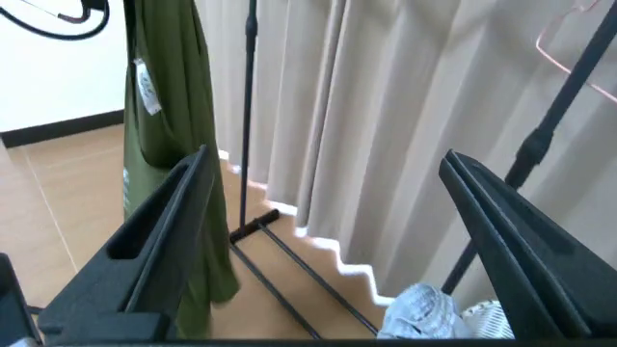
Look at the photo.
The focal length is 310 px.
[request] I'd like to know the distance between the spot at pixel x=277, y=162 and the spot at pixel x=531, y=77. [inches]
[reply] Around 31.8 in
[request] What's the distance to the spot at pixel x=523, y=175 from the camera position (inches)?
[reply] Around 18.2 in
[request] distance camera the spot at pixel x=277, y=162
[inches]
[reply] Around 46.3 in
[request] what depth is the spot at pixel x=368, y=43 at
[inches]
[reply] Around 31.5 in
